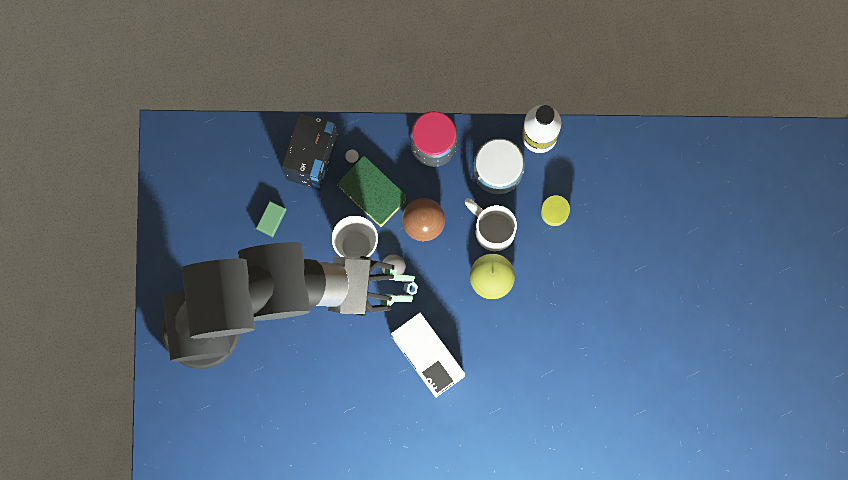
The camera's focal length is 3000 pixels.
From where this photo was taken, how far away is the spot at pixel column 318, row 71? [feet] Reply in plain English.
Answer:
I'd estimate 19.2 ft.
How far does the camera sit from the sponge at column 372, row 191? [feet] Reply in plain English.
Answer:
I'd estimate 16.4 ft.
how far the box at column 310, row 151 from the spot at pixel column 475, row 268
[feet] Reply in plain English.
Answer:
Estimated: 1.1 ft.
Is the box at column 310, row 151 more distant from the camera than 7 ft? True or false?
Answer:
True.
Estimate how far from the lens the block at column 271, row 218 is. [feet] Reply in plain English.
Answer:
The depth is 16.4 ft.
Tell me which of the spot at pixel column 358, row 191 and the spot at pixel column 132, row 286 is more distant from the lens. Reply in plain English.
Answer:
Farther: the spot at pixel column 132, row 286
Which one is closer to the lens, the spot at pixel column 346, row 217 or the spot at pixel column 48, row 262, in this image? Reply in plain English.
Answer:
It looks like the spot at pixel column 346, row 217 is nearer.
